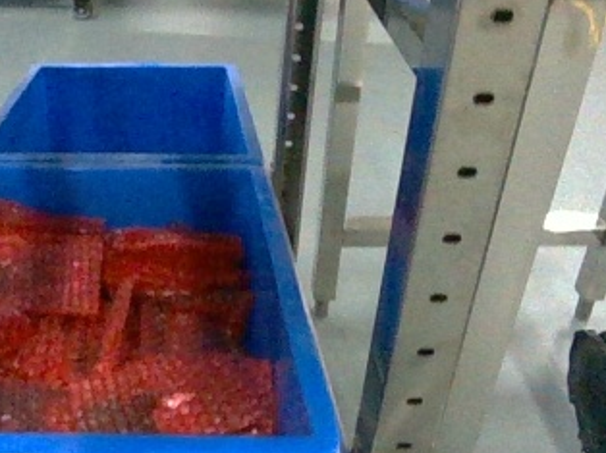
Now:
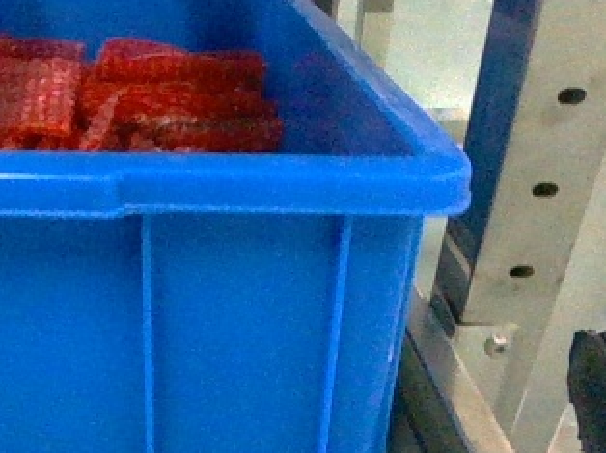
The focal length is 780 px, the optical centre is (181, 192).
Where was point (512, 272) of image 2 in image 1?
[397, 446]
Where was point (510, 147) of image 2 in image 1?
[390, 378]
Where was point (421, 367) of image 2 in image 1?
out of view
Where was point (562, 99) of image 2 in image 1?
[421, 352]
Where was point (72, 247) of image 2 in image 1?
out of view
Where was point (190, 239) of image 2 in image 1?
out of view
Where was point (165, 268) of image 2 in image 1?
out of view
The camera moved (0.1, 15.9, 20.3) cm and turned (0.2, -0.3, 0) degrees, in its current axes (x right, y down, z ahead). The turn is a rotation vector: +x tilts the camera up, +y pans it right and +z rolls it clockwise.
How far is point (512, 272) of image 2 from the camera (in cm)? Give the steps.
Same point in image 1: (397, 446)
Lens distortion: small
Corrected for the turn = (397, 446) rotated by (-0.2, 0.3, 0) degrees = (402, 449)
Disparity in y = 449 - 272 = 177 px
Pixels from centre = 449 - 192 = 257 px
Depth = (focal length × move down - pixels from centre × move ahead) / disparity = (780 × 15.9 - 257 × 20.3) / 177 = (12402 - 5217.1) / 177 = 7184.9 / 177 = 40.6 cm
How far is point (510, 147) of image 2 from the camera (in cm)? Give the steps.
Same point in image 1: (390, 378)
Lens distortion: small
Corrected for the turn = (390, 378) rotated by (-0.2, 0.3, 0) degrees = (395, 381)
Disparity in y = 381 - 147 = 234 px
Pixels from centre = 381 - 192 = 189 px
Depth = (focal length × move down - pixels from centre × move ahead) / disparity = (780 × 15.9 - 189 × 20.3) / 234 = (12402 - 3836.7) / 234 = 8565.3 / 234 = 36.6 cm
